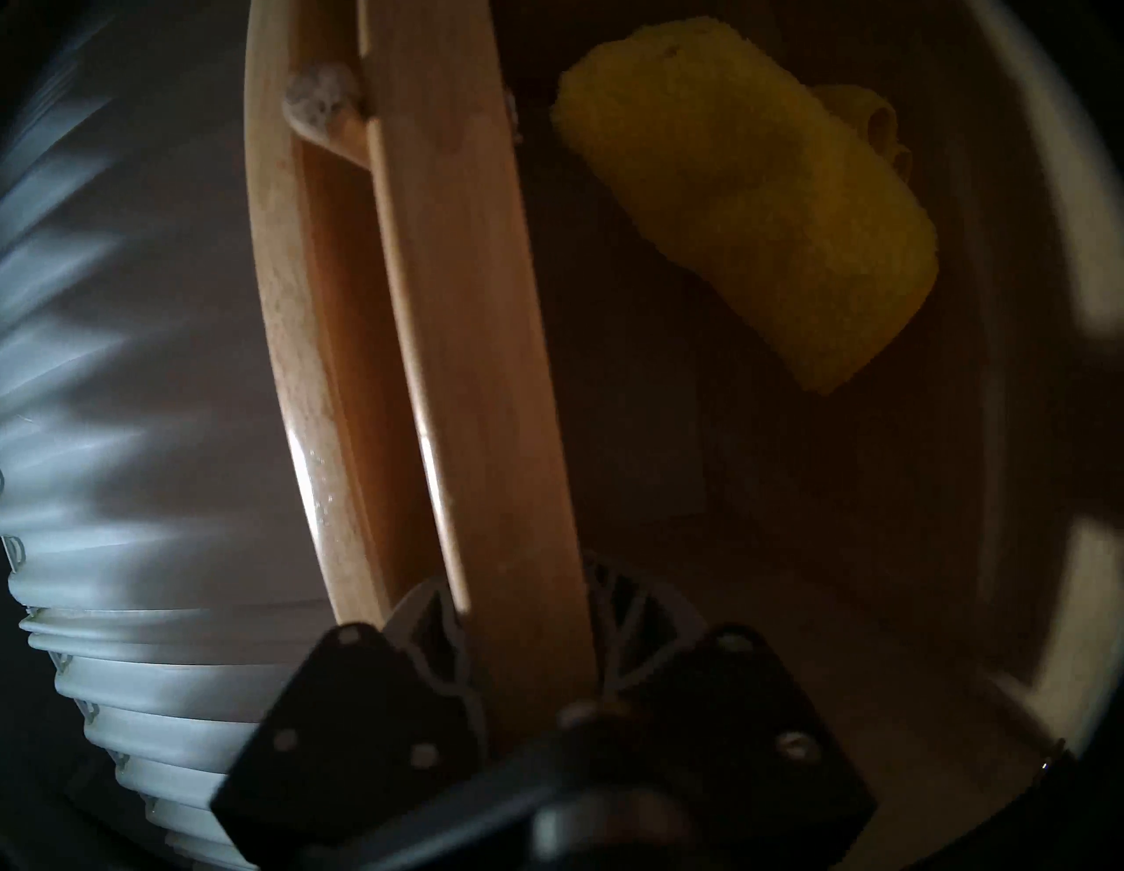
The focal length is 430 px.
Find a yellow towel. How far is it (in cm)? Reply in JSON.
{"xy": [731, 167], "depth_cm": 13.9}
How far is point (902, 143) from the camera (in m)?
0.131
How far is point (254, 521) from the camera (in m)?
0.895
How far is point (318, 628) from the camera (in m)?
0.945
